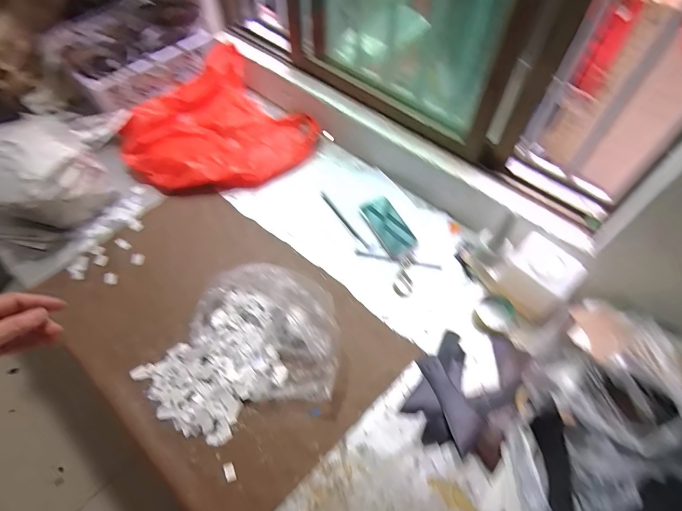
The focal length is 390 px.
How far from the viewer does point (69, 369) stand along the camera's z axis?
143.2cm

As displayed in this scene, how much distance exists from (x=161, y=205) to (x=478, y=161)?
76.6 centimetres

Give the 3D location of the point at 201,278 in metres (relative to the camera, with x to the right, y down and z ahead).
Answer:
(-0.310, 0.051, 0.856)

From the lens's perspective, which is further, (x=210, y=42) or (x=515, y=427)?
(x=210, y=42)

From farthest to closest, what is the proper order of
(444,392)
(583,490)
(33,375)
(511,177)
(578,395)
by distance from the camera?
(33,375) → (511,177) → (444,392) → (578,395) → (583,490)

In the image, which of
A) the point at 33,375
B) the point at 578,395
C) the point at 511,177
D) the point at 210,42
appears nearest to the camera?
the point at 578,395

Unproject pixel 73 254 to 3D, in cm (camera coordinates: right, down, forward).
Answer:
(-61.2, -0.2, 88.3)

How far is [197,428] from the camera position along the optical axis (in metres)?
0.68

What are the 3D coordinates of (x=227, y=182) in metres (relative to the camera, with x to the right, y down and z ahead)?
(-0.286, -0.184, 0.972)

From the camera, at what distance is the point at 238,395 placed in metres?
0.70

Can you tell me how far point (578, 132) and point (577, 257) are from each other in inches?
10.78

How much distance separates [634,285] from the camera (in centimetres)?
72.3

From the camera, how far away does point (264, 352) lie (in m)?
0.74

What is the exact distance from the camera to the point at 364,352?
745 millimetres

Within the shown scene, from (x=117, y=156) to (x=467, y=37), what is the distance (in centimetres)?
91.2

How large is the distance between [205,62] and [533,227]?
3.383ft

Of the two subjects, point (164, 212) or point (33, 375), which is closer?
point (164, 212)

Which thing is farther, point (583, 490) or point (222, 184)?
point (222, 184)

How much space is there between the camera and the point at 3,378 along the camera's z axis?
1.41 metres

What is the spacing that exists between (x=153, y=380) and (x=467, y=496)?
23.19 inches

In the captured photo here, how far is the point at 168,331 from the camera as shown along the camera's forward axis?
780 millimetres

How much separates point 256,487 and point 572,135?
3.019ft

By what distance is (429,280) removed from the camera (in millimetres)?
848
